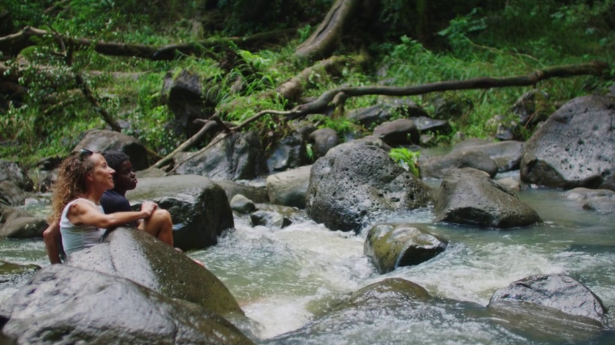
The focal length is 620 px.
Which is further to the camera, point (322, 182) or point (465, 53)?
point (465, 53)

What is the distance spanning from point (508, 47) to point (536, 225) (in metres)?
8.42

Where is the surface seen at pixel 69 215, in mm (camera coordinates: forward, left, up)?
(4216, 1599, -286)

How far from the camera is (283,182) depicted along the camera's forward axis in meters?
7.99

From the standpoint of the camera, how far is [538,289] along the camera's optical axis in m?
3.92

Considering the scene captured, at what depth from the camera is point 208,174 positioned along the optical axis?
9582mm

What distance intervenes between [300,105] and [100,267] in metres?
6.61

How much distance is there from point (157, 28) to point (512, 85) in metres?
10.7

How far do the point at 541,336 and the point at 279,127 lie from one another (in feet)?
23.4

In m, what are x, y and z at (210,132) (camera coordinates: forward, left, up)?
(10.16, 1.57, 0.65)

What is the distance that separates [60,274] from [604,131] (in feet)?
23.3

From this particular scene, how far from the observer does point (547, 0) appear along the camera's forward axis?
1596 cm

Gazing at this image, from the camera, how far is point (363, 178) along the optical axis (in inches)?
276

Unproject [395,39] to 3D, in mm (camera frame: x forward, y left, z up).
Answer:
(16024, -2273, 3426)

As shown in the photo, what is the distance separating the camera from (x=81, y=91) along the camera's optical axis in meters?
11.9

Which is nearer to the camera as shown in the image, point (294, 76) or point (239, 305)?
point (239, 305)

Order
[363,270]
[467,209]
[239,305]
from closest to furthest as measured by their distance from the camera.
1. [239,305]
2. [363,270]
3. [467,209]

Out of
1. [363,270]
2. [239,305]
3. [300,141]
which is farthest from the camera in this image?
[300,141]

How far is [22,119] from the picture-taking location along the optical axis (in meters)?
12.6

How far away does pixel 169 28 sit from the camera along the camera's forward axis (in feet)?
55.8

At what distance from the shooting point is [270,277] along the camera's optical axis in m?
5.08

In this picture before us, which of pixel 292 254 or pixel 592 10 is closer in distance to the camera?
pixel 292 254

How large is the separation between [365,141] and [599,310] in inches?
188
